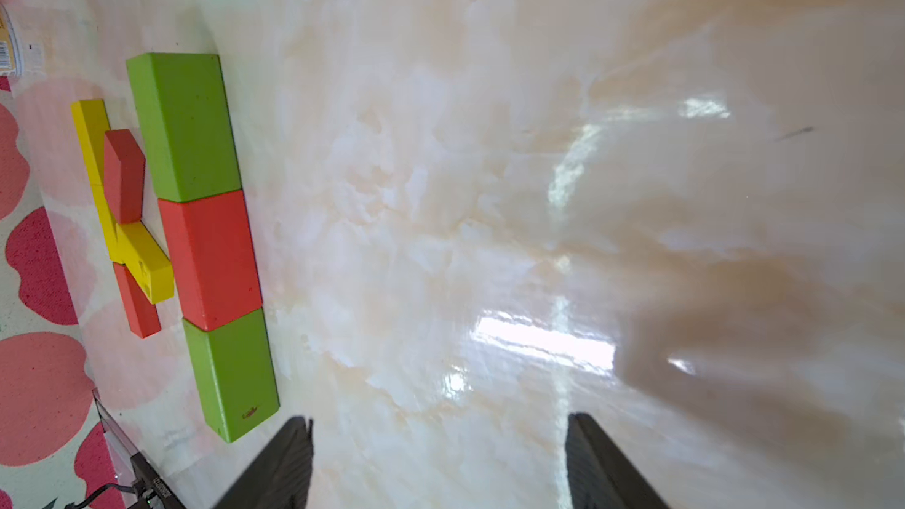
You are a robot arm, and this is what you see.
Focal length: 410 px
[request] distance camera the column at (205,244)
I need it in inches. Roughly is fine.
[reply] 8 inches
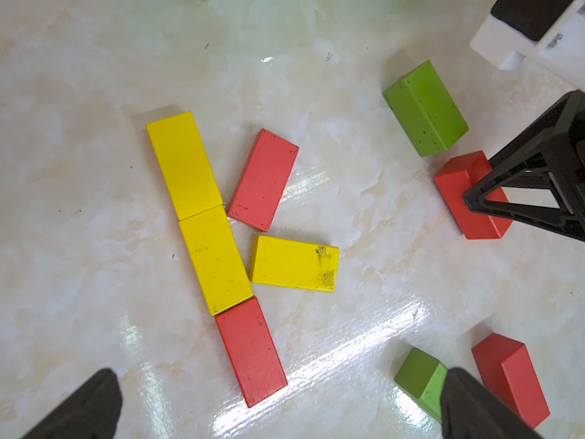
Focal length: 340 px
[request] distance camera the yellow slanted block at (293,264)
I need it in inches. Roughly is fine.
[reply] 9 inches
